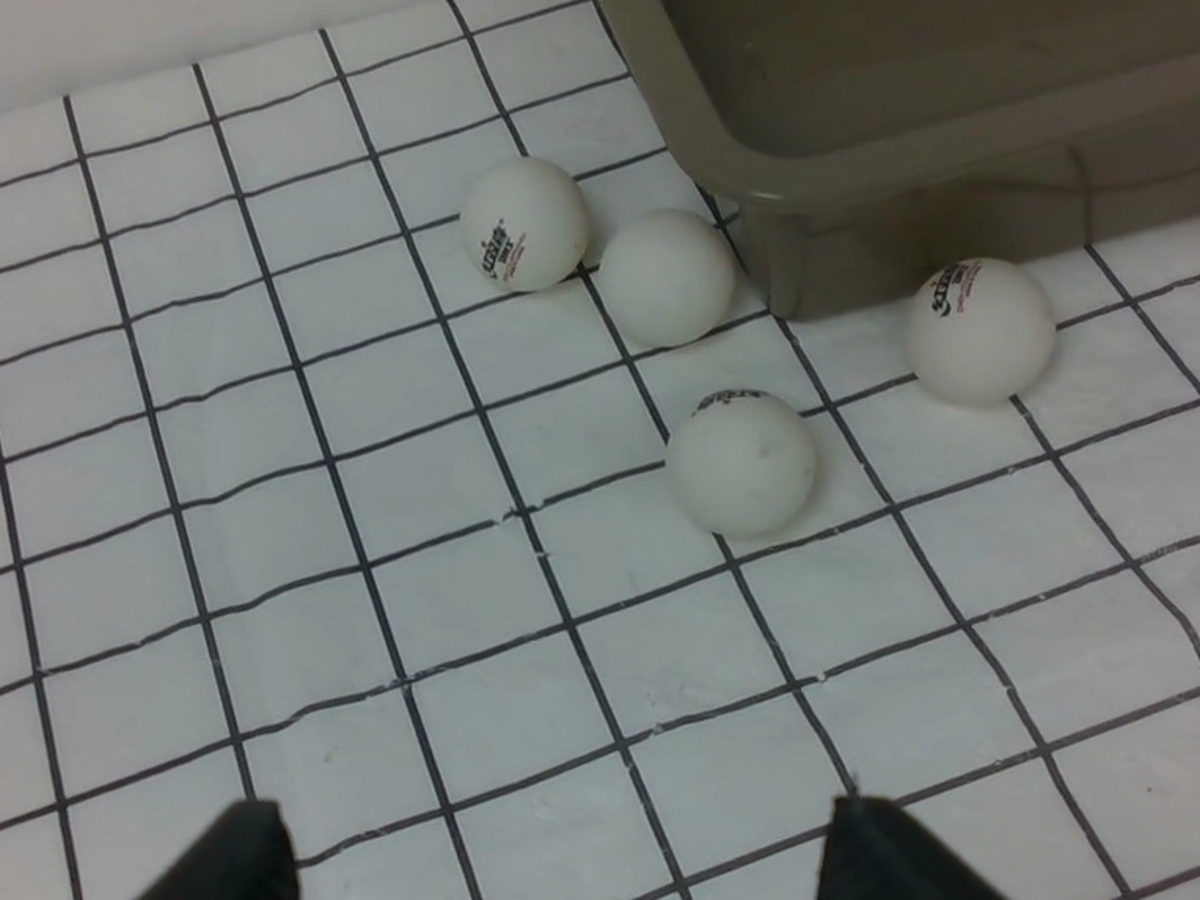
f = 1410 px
Operator: Can you estimate how wide the white table tennis ball at <980, 318> actually is? Give it in metres. Answer in JSON.
Robot: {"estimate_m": 0.039}
